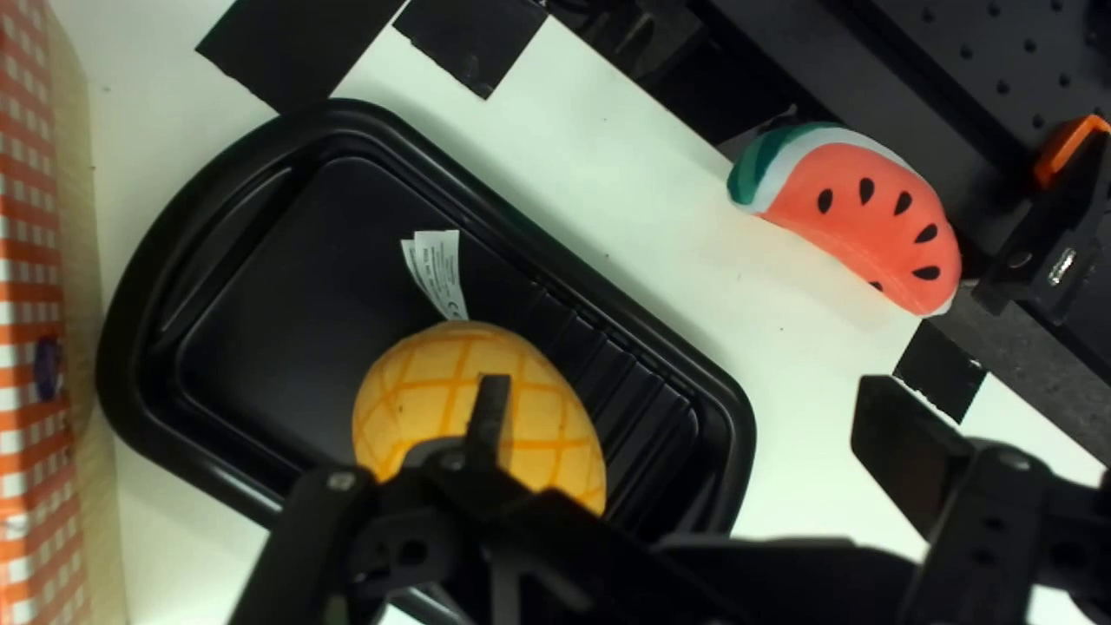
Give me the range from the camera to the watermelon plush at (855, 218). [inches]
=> Roughly 10.5 in.
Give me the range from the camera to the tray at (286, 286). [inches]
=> Roughly 10.3 in.
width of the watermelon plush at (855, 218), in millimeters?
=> I'd estimate 49 mm.
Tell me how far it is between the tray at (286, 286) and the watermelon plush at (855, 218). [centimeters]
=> roughly 23.8 cm
